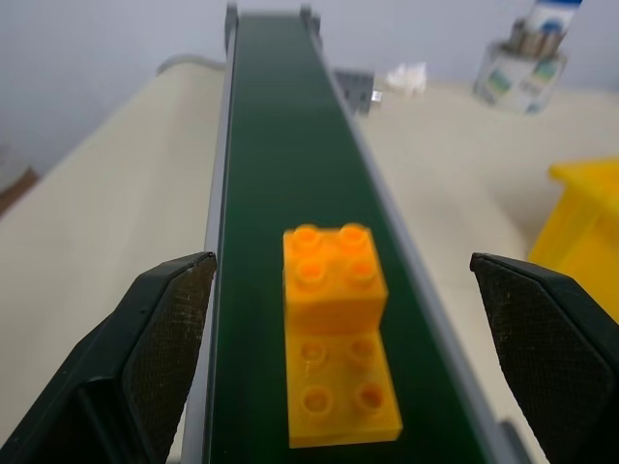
Q: Is the yellow-orange block's width under 52 mm? (yes/no)
A: yes
Q: What is the real-world size of the yellow-orange block at its longest?
A: approx. 62 mm
Q: Please tell me the depth of the yellow-orange block as seen from the camera.
A: approx. 115 mm
